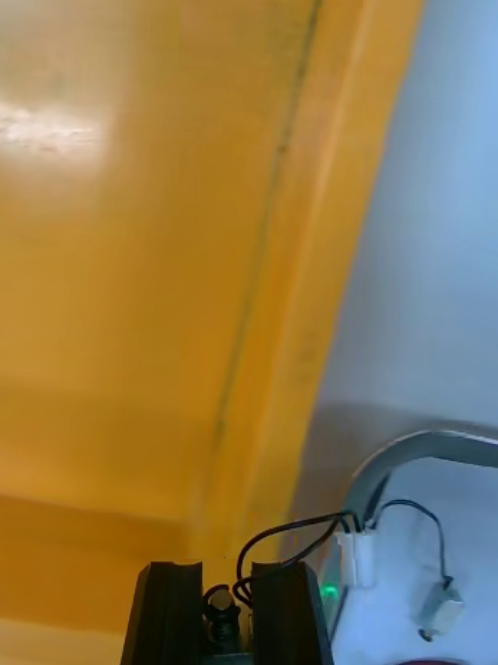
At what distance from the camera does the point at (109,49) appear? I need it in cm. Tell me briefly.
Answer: Looks like 21.0 cm.
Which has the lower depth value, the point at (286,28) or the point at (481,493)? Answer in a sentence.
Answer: I'd say the point at (286,28).
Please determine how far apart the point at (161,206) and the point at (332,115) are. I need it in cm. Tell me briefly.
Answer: roughly 8.8 cm
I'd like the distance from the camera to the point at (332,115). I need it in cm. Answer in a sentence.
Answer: It's 16.3 cm away.
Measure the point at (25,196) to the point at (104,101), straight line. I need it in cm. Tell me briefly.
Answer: Around 4.9 cm.
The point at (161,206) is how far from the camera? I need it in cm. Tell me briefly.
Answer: 22.6 cm, roughly.
